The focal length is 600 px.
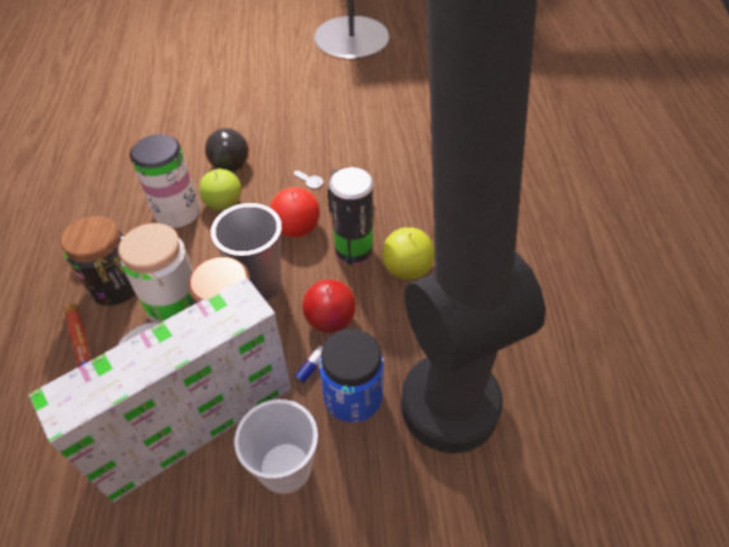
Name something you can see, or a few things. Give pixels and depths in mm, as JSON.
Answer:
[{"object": "can", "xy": [353, 216], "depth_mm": 737}, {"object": "jar", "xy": [158, 270], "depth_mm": 663}, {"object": "battery", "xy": [309, 367], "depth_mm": 704}]

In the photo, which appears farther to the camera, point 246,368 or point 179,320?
point 246,368

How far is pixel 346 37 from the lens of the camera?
1161 millimetres

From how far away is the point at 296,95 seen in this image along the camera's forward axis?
1060mm

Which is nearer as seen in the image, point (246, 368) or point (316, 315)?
point (246, 368)

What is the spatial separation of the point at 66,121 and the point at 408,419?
0.785 metres

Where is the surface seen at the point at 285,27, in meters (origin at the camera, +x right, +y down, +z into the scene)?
(-0.159, -0.492, 1.201)

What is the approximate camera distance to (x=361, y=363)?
2.001ft

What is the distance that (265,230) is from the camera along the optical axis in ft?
2.487

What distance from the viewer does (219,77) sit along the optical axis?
109.5cm

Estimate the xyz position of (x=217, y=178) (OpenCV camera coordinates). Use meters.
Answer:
(-0.209, -0.134, 0.847)

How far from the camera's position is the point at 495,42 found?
34.6 centimetres

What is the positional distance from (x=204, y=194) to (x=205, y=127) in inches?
8.18

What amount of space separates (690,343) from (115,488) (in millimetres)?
683

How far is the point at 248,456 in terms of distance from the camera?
0.600 meters

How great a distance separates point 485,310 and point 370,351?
16.9 centimetres

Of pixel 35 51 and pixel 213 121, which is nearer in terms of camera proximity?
pixel 213 121

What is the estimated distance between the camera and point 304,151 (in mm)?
965
